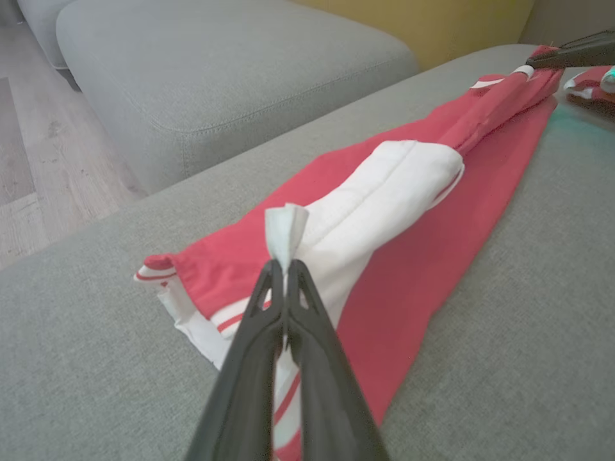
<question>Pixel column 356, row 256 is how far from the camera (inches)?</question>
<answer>5.3 in</answer>
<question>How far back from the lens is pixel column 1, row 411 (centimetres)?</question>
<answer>15.4 cm</answer>
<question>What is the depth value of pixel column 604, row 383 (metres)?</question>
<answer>0.169 m</answer>
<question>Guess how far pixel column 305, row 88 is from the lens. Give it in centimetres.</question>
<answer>51.8 cm</answer>
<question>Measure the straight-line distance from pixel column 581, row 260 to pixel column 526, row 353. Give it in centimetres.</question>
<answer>9.1 cm</answer>
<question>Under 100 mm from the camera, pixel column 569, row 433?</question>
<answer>No</answer>
